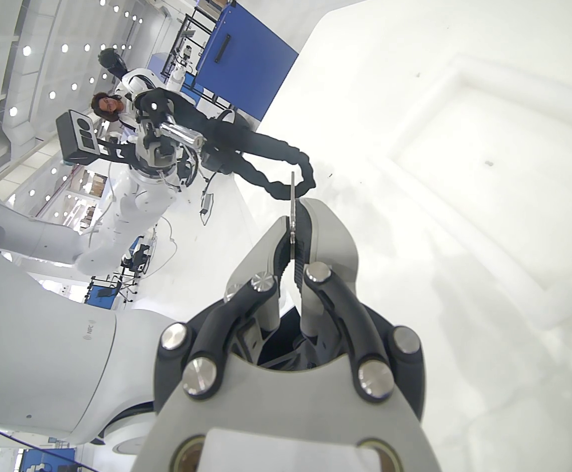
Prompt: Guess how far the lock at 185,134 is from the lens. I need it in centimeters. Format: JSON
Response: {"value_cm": 26.9}

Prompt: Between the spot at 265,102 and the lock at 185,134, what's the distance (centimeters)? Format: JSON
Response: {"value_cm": 117.3}

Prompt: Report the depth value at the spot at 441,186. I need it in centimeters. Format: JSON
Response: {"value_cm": 28.3}

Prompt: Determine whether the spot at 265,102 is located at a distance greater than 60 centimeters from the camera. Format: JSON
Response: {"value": true}

